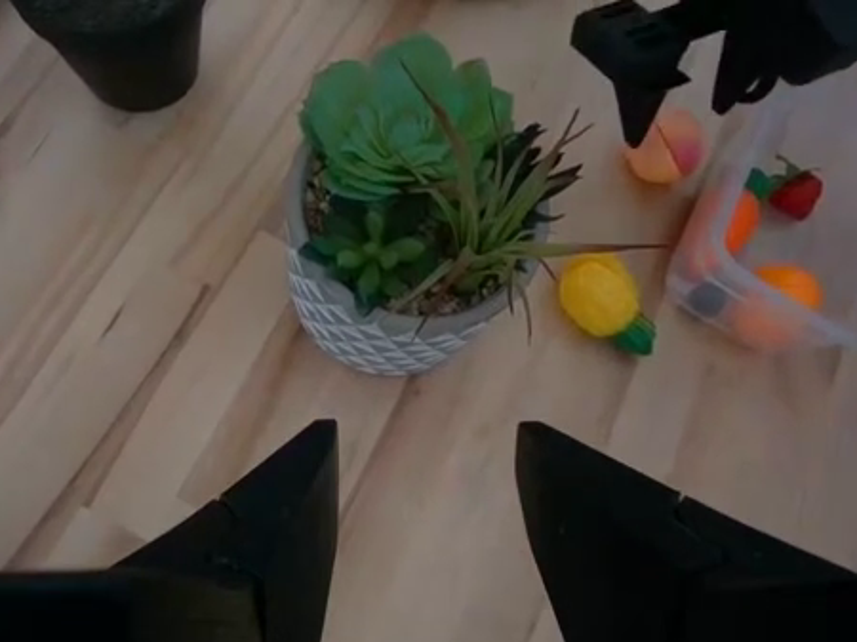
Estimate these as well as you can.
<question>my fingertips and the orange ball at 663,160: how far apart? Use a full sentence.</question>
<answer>The orange ball at 663,160 is located 41.0 centimeters from the end effector's fingertips.</answer>
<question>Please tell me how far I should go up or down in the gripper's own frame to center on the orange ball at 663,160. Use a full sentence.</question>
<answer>The TCP, moving up or down in the gripper's frame to center on the orange ball at 663,160, needs to go 3.2 centimeters up.</answer>
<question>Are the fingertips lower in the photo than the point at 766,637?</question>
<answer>No.</answer>
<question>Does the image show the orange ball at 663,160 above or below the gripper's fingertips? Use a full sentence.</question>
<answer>The orange ball at 663,160 appears above the gripper's fingertips in the image.</answer>
